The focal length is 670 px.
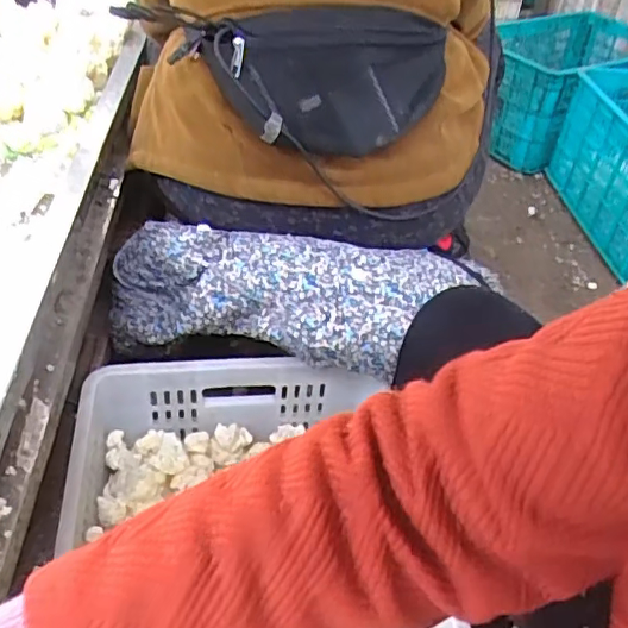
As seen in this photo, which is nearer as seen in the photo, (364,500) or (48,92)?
(364,500)

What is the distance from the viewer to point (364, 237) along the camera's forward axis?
80.1 cm

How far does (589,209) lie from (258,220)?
1.081 m

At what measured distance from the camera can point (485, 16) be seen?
3.137ft

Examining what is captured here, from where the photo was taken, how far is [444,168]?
791mm

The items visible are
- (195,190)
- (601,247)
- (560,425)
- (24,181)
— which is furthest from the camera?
(601,247)

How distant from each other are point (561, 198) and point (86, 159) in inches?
50.15

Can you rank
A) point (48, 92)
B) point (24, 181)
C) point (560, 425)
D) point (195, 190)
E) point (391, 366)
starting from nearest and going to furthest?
point (560, 425), point (391, 366), point (195, 190), point (24, 181), point (48, 92)

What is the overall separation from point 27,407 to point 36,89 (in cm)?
60.8

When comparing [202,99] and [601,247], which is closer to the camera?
[202,99]

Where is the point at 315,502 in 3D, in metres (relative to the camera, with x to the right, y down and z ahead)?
(0.001, 0.078, 0.281)

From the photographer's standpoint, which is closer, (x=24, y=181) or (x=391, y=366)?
(x=391, y=366)

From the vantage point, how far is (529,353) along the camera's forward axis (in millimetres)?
262

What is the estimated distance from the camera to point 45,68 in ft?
3.426

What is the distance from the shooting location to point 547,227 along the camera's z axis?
5.329 feet

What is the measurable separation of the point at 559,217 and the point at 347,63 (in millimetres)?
1144

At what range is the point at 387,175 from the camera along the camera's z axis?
0.754 metres

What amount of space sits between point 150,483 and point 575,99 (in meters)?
1.436

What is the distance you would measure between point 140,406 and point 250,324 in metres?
0.188

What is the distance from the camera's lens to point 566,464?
0.779 ft

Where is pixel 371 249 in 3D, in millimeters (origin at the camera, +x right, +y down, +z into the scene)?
(68, -76, 789)

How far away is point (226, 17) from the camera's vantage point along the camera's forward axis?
67.9 cm

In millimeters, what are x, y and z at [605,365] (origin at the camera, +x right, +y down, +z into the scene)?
(98, 17, 229)
